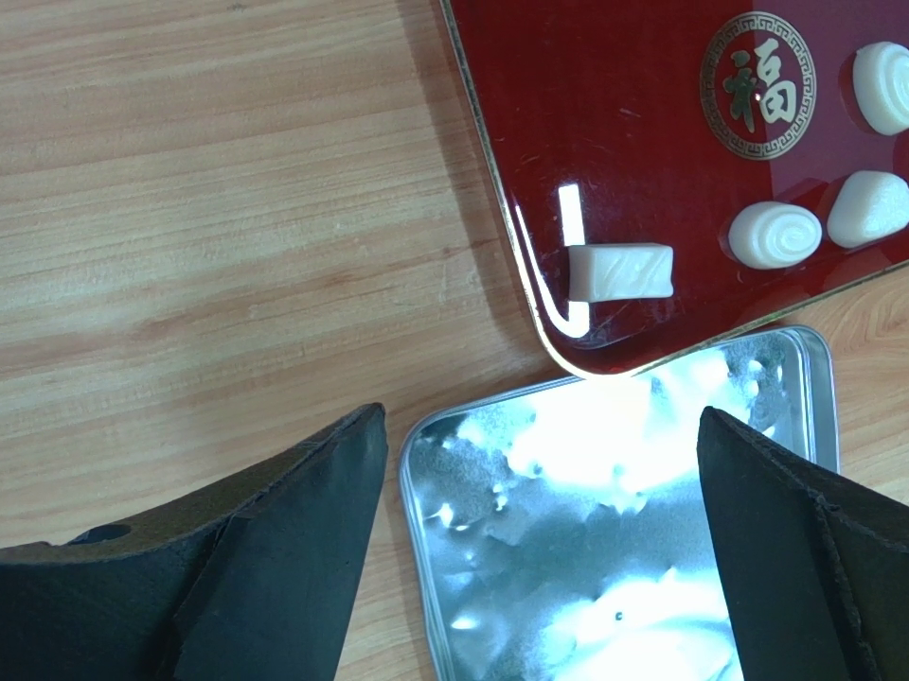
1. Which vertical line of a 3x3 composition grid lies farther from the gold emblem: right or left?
left
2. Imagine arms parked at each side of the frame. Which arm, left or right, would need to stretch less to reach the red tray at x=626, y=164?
right
